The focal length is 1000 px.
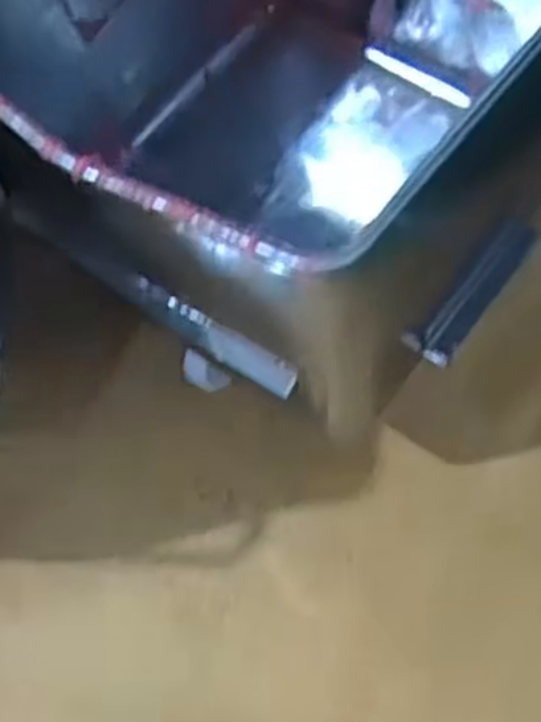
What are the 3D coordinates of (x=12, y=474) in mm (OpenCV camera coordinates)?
(-406, 179, 1596)

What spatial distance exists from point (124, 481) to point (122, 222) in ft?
1.55

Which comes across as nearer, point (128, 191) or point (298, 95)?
point (128, 191)

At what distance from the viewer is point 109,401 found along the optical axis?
160.8cm

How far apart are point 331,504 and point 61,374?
476 mm

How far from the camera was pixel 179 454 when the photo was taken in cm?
159.5

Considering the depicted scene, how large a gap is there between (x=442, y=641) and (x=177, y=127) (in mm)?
964

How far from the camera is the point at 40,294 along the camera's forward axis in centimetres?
160.2

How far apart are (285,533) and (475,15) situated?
863mm

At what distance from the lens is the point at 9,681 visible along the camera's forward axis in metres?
1.51

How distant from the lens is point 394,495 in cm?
156.2

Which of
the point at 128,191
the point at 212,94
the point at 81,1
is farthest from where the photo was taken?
the point at 212,94

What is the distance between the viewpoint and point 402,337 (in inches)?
54.59

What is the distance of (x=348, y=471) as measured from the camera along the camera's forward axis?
156.4 cm

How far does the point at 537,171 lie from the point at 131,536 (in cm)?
82.2

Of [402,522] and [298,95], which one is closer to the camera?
[402,522]

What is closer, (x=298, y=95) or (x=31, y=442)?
(x=31, y=442)

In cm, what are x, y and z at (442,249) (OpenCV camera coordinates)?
(22.9, -14.8, 132.7)

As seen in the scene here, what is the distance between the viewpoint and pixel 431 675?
1495 mm

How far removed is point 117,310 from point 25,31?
0.43m

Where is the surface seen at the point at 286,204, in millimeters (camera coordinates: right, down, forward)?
(27, -261, 1681)

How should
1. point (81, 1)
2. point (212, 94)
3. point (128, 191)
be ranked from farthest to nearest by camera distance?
1. point (212, 94)
2. point (81, 1)
3. point (128, 191)

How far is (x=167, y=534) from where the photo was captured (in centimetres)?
157.1
